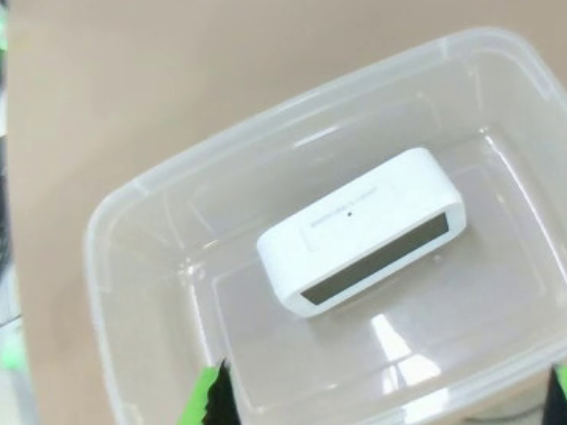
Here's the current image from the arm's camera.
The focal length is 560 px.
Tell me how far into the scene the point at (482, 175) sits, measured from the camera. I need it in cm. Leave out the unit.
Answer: 40.7
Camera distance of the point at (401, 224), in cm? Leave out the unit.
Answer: 34.2
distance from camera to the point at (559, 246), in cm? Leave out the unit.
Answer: 36.8
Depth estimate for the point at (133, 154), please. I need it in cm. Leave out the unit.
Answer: 53.0
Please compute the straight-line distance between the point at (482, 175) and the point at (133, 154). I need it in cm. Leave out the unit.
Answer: 32.0
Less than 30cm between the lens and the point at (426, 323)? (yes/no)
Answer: No.
